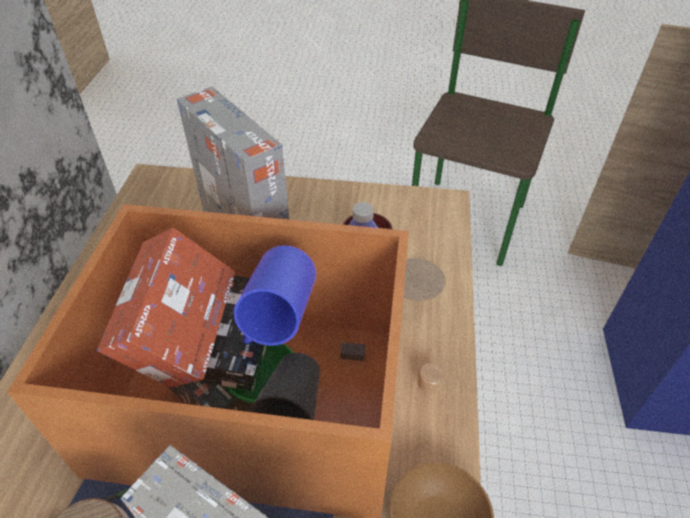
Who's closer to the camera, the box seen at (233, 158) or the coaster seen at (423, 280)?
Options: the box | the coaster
the box
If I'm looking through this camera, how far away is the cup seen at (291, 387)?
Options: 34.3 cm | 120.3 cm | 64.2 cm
64.2 cm
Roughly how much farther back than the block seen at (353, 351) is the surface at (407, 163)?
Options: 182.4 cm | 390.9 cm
182.4 cm
